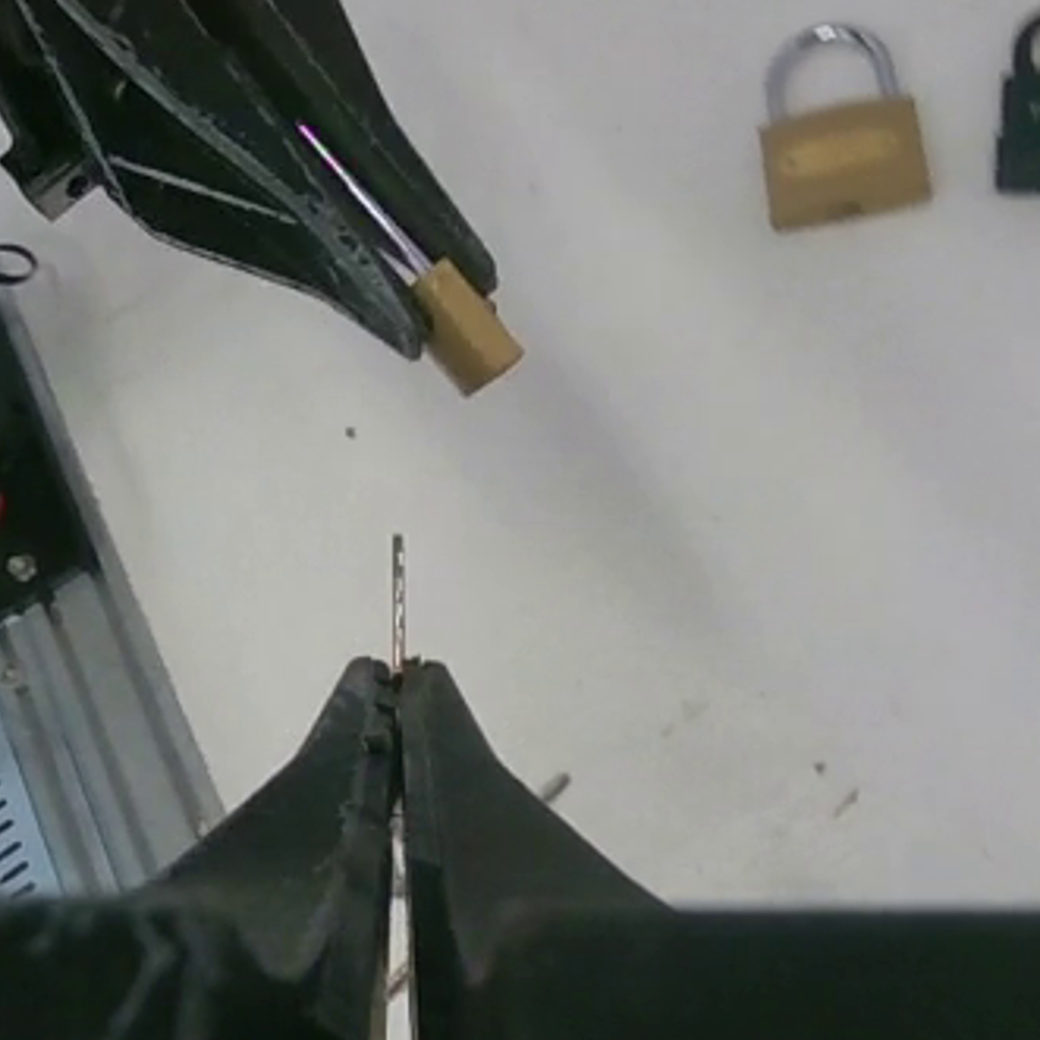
Is the brass padlock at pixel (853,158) farther from the left or right edge of the photo?
Options: right | left

left

Suppose someone pokes the brass padlock so it slides right in the picture; does it go away from the centre or toward the centre of the frame?
Options: toward the centre | away from the centre

away from the centre

